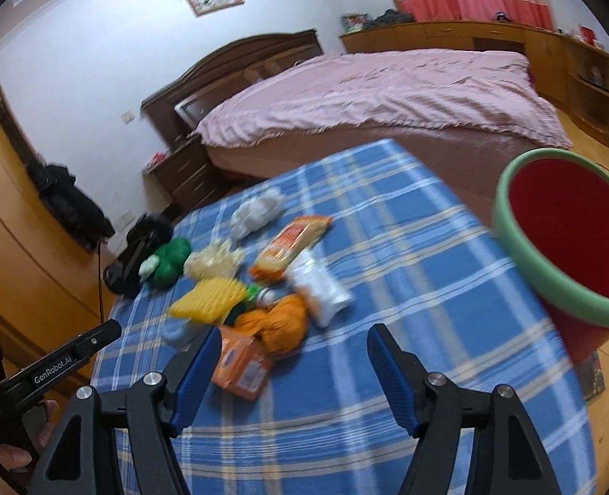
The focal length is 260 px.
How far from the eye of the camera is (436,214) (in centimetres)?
25.0

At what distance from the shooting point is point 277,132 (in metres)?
1.07

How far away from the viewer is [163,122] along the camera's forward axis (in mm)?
1654

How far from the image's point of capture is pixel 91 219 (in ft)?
3.69

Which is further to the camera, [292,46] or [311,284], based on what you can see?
[292,46]

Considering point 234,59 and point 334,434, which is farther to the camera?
point 234,59

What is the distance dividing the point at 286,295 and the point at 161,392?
18.8 cm

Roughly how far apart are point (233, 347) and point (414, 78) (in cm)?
120.8

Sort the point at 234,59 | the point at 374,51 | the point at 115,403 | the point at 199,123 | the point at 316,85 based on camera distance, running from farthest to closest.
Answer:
1. the point at 374,51
2. the point at 234,59
3. the point at 199,123
4. the point at 316,85
5. the point at 115,403

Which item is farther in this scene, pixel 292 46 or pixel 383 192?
pixel 292 46

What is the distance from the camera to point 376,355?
9.9 centimetres

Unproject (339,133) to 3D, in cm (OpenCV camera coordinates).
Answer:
(12.6, -40.2, 84.5)

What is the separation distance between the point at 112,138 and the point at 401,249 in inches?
82.56

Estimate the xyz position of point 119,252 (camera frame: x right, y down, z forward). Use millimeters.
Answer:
(-1490, 21, 1702)

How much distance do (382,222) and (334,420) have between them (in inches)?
7.93

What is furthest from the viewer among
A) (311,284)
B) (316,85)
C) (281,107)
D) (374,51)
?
(374,51)

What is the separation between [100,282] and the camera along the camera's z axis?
100.3 cm

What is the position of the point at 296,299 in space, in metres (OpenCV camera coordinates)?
(-0.007, 0.045, 0.223)

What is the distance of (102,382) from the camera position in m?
0.25

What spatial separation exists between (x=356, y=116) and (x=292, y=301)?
78.8 centimetres

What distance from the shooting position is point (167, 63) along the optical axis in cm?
148.1

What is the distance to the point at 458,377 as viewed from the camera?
0.14 m

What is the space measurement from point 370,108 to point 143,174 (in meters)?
1.75
